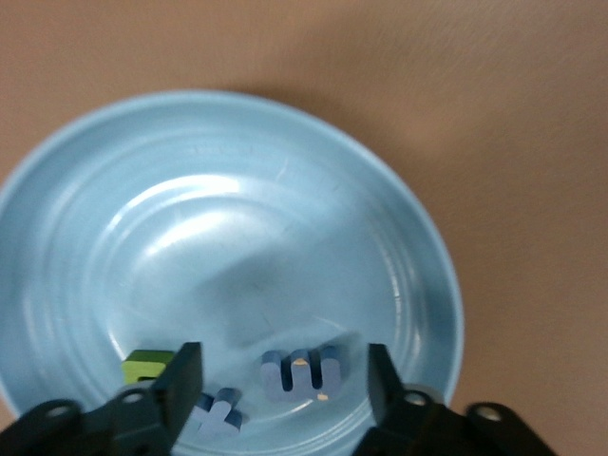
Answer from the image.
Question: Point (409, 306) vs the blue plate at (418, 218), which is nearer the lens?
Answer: the blue plate at (418, 218)

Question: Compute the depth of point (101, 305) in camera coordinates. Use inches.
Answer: 6.8 inches, roughly.

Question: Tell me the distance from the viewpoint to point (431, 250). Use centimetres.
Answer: The depth is 13.7 centimetres.

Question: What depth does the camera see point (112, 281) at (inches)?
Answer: The depth is 6.6 inches.

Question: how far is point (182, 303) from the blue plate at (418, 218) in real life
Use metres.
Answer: Close to 0.111 metres.

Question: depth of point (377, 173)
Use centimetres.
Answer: Its depth is about 12.9 centimetres.

